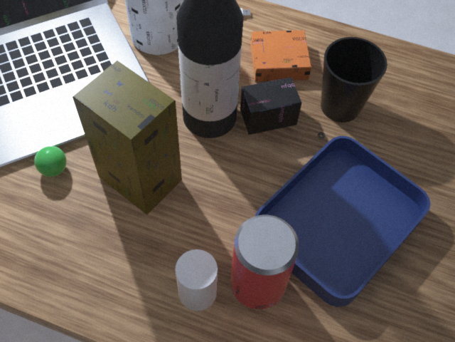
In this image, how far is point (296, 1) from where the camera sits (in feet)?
6.314

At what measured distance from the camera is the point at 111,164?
0.664m

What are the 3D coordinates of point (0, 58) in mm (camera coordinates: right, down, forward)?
(-332, -164, 823)

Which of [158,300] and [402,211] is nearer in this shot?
[158,300]

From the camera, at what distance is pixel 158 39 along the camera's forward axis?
817 mm

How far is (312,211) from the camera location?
28.38 inches

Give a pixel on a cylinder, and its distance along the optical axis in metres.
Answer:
[197,279], 0.595 metres

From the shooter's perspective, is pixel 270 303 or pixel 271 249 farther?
pixel 270 303

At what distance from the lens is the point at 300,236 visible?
0.703 metres

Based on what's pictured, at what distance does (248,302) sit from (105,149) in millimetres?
238

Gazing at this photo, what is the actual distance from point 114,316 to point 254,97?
329 mm

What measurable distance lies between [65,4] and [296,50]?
1.185 feet

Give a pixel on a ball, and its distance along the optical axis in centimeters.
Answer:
[50,161], 70.9 centimeters

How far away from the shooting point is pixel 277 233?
574 mm

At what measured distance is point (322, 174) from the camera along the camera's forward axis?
75.0 cm

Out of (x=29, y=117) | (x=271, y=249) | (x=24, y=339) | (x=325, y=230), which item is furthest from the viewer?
(x=24, y=339)

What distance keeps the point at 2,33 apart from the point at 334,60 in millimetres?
494

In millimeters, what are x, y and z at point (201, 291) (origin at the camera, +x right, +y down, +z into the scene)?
(-28, 128, 598)

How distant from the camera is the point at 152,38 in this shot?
81.4cm
